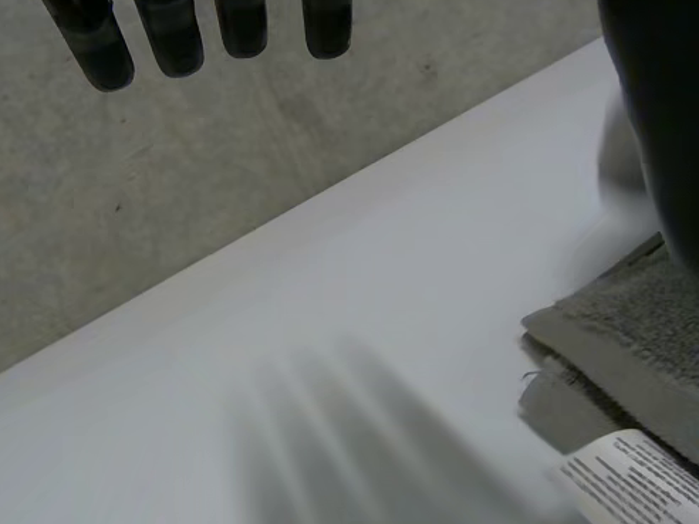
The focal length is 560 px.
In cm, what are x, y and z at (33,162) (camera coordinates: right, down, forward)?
(-33.6, -10.6, 58.4)

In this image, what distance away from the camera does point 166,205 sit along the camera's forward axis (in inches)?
25.34

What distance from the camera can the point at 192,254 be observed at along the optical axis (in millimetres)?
667

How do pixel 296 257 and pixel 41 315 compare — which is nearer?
pixel 296 257

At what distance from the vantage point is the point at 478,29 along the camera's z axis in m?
0.73

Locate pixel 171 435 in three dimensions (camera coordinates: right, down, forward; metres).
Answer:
(-0.110, 0.107, 0.349)

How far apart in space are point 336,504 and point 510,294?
153mm

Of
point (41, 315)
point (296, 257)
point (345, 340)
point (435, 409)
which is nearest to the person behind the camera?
point (435, 409)

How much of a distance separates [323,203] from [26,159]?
323mm

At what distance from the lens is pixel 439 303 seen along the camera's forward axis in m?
0.35

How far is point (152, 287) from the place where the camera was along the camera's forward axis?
658 millimetres

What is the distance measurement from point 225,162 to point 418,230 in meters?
0.29

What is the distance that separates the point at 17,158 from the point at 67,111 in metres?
0.07

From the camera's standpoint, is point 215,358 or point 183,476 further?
point 215,358

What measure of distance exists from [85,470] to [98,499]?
0.04 m

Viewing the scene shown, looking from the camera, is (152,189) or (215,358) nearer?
(215,358)

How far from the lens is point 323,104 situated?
0.68m

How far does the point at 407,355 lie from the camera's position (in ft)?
1.04

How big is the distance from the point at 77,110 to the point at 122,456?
1.306ft

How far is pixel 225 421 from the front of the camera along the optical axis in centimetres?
33.7

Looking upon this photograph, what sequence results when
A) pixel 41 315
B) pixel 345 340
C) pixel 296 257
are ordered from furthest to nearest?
pixel 41 315, pixel 296 257, pixel 345 340

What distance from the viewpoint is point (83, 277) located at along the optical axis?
2.066 feet

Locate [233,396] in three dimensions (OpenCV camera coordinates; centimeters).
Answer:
(-7.3, 8.5, 35.7)
